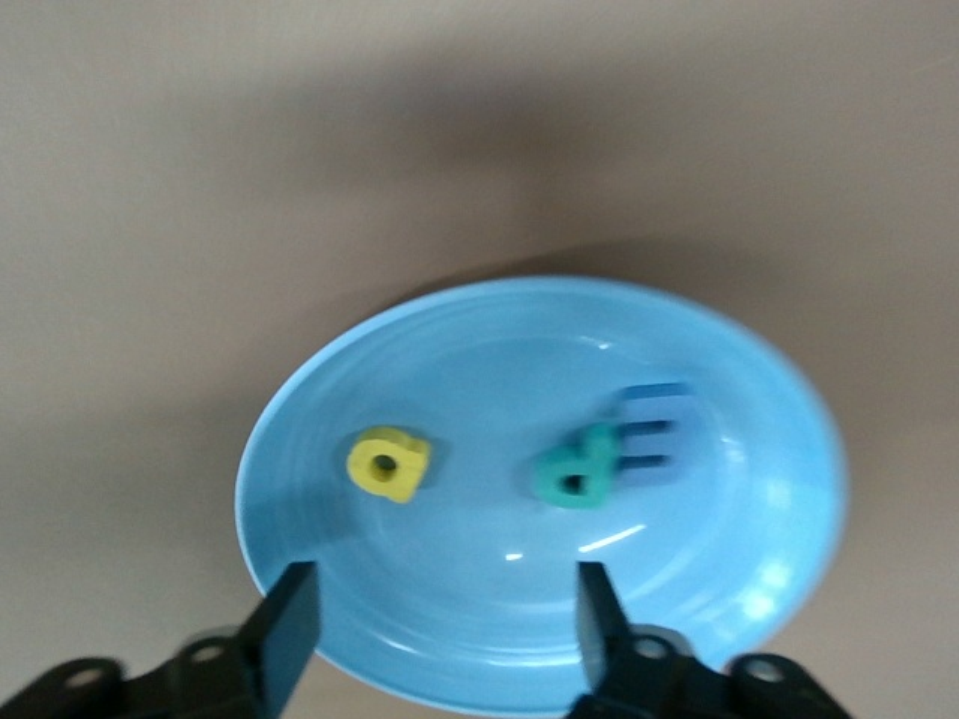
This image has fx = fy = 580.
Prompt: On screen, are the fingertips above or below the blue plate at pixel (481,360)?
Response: below

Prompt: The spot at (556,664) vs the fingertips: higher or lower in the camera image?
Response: lower

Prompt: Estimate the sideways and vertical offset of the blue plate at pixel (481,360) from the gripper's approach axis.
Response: right 1.0 centimeters, up 6.3 centimeters

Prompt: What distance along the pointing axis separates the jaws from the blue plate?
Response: 1.9 centimeters

